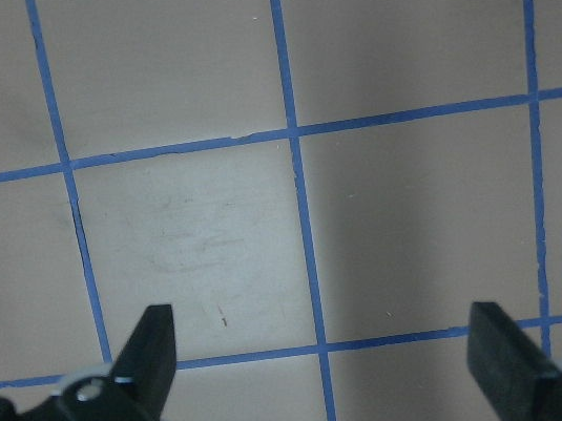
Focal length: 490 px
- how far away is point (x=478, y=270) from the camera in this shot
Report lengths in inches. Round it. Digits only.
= 21
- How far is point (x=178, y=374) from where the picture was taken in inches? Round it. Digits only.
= 22
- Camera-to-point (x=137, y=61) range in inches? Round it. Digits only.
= 19
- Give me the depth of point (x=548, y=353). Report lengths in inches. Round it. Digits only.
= 21
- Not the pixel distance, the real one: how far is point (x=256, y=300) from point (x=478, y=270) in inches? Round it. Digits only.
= 9
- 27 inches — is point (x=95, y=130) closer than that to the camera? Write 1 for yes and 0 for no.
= 1
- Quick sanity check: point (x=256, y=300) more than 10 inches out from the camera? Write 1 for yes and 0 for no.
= 1
